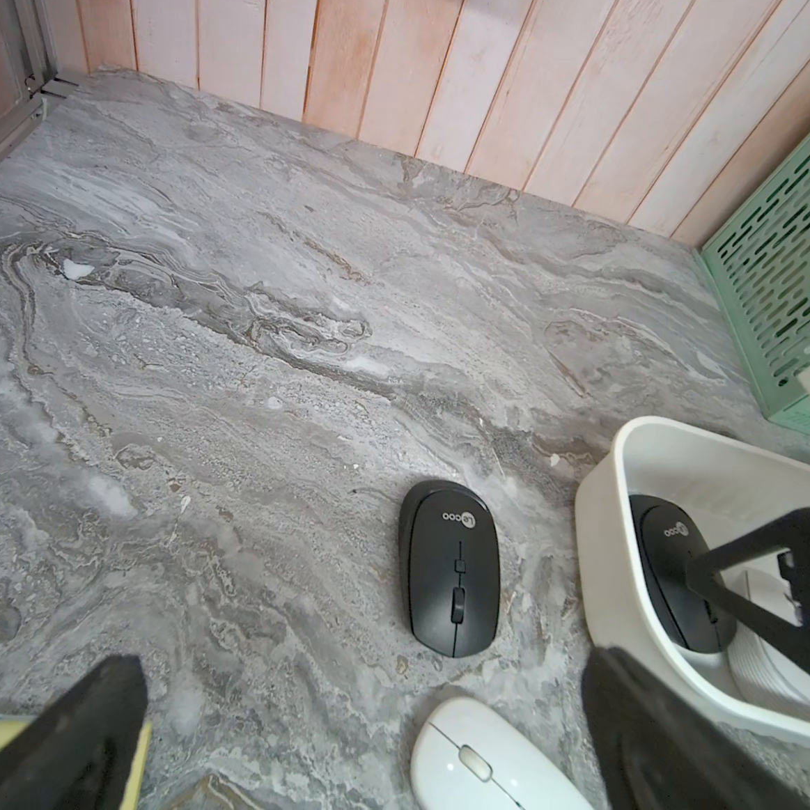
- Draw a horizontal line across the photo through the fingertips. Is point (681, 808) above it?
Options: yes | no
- no
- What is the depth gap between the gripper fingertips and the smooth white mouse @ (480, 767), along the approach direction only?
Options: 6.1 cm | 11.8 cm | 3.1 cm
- 6.1 cm
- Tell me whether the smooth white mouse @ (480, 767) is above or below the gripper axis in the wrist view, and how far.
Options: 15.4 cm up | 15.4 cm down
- 15.4 cm down
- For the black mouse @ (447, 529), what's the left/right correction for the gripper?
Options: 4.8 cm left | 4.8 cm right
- 4.8 cm right
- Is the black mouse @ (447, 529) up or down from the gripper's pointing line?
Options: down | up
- down
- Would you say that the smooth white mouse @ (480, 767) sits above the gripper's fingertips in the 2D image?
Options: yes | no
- no
